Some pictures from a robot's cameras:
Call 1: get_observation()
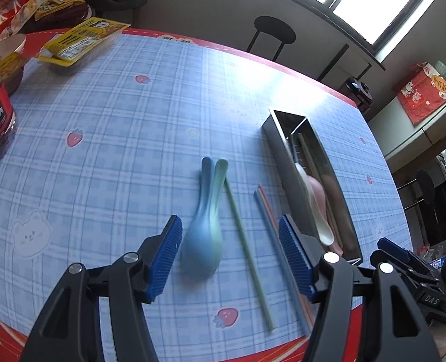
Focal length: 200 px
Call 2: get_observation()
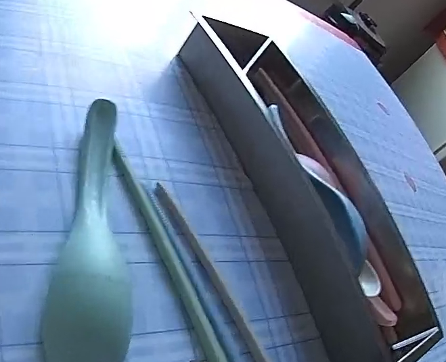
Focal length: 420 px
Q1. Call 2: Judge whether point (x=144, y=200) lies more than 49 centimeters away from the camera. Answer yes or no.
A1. No.

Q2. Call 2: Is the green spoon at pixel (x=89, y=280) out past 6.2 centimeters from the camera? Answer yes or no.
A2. Yes.

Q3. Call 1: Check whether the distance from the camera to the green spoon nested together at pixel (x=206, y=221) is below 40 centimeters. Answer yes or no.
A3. Yes.

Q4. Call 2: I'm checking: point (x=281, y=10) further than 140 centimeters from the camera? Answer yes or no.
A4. No.

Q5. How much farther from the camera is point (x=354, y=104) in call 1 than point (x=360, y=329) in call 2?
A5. 41.7 centimeters.

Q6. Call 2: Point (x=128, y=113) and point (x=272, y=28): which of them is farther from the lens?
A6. Point (x=272, y=28).

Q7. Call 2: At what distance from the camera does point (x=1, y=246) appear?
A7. 15.3 centimeters.

